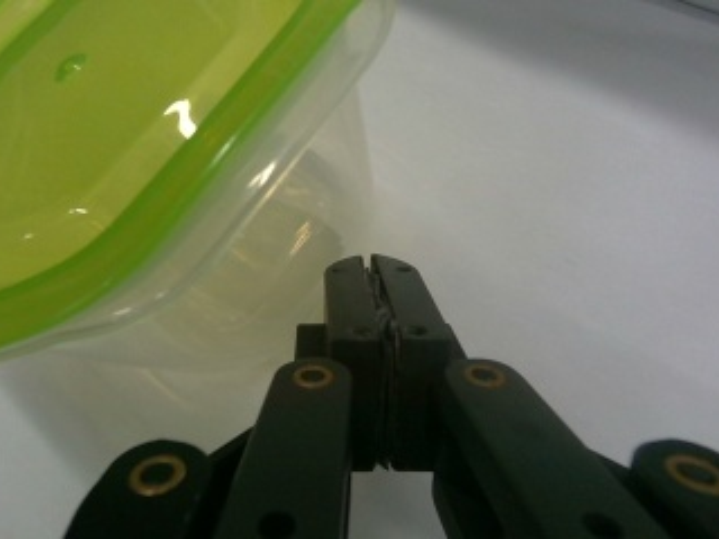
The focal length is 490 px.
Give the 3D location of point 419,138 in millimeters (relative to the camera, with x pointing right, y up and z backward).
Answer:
(17, 39, -144)

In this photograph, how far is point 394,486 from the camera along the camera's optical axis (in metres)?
0.112

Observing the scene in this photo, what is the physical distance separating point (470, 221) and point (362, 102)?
0.050m

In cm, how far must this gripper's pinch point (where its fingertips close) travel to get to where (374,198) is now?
3.6

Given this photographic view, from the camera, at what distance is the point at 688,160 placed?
13.2 cm

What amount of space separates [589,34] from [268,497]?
0.158 m

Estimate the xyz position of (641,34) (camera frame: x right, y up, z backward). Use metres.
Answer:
(0.082, 0.068, -0.147)

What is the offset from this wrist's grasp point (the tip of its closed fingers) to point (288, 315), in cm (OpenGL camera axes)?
(-1.8, -0.4, -0.2)

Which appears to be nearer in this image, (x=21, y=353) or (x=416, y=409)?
(x=416, y=409)

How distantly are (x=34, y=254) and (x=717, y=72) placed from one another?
0.663 ft

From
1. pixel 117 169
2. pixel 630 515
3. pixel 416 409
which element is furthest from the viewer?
pixel 117 169

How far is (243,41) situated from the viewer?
0.546ft

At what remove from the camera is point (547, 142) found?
139 mm

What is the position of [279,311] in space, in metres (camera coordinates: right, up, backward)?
(-0.019, -0.010, -0.116)

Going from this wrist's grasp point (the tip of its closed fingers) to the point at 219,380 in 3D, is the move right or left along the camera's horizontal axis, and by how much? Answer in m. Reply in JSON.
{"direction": "left", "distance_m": 0.034}

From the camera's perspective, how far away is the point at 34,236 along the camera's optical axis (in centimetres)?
14.5

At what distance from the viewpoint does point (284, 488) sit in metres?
0.051

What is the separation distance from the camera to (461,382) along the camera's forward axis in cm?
7.0

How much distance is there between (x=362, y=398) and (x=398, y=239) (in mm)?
65

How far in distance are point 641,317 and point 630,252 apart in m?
0.017

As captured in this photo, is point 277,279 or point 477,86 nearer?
point 277,279

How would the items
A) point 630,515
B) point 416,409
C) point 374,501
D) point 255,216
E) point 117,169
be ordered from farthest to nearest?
point 117,169, point 255,216, point 374,501, point 416,409, point 630,515

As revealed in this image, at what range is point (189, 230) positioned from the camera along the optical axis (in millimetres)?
132

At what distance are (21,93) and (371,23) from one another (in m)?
0.130

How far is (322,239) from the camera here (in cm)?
12.3

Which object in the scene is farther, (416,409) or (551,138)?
(551,138)

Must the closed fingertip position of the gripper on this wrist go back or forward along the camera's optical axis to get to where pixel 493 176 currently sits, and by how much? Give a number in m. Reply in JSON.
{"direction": "forward", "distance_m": 0.024}
